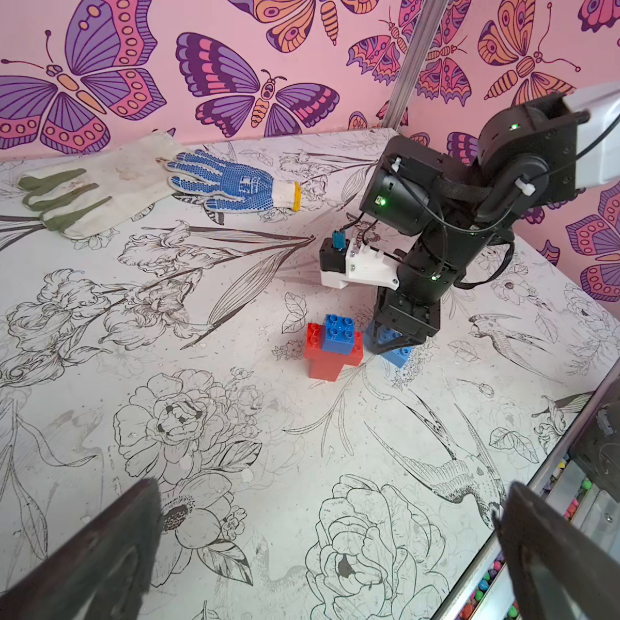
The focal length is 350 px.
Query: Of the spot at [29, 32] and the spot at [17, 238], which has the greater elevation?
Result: The spot at [29, 32].
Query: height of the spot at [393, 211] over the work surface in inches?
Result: 7.4 inches.
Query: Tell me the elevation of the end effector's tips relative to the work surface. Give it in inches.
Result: 10.1 inches.
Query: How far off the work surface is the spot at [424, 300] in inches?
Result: 4.3 inches.
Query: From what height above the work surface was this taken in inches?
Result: 14.0 inches.
